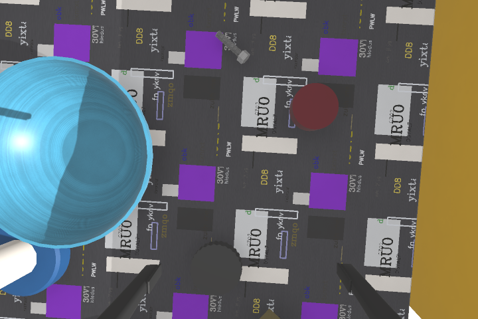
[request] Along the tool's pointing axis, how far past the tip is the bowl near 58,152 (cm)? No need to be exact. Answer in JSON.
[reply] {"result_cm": 20}
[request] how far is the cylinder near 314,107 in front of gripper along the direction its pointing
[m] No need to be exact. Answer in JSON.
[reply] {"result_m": 0.16}
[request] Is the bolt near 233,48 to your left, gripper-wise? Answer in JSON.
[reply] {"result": true}
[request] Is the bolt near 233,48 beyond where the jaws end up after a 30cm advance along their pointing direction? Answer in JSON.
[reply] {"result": false}
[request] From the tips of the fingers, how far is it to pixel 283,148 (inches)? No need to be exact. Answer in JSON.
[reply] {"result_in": 8}
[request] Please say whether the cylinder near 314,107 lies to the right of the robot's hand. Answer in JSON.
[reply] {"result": true}
